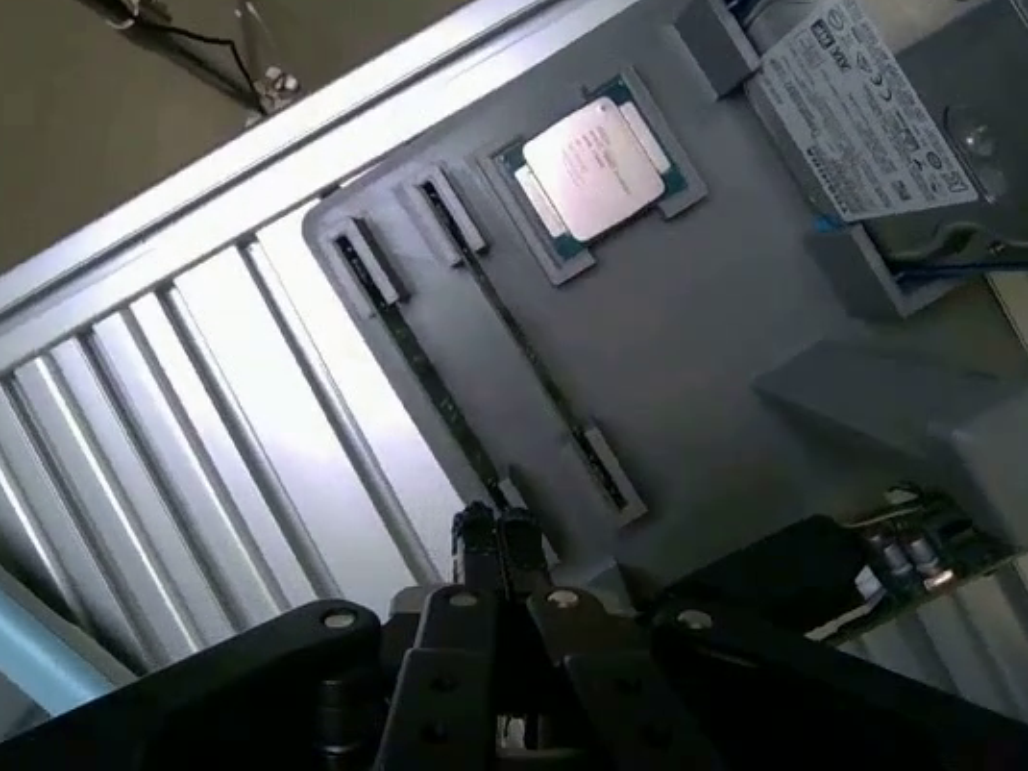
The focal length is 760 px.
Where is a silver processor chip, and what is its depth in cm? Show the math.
Position in the image: (596, 172)
Edge pixels: (569, 116), (627, 218)
Size in the image = sqrt((627 - 569)^2 + (218 - 116)^2) = 117 px
Actual size: about 4.1 cm
Distance from the camera = focal length * actual size / size in the image = 760 * 4.1 / 117 = 26.6 cm
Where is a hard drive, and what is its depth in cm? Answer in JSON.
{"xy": [869, 97], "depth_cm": 19.8}
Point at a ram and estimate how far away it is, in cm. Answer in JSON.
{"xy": [529, 356], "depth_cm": 28.5}
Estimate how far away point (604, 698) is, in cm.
8.0
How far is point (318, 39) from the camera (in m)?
1.136
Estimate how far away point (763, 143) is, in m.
0.275
